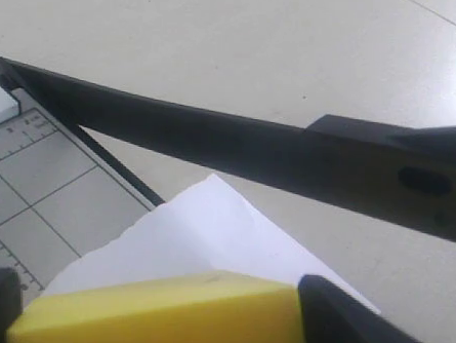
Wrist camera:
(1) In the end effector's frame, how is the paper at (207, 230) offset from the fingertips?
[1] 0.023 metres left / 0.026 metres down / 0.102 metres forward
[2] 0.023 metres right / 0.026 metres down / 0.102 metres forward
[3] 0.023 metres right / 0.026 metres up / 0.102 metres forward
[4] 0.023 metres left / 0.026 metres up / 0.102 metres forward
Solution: 2
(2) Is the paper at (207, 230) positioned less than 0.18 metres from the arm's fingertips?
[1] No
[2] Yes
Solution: 2
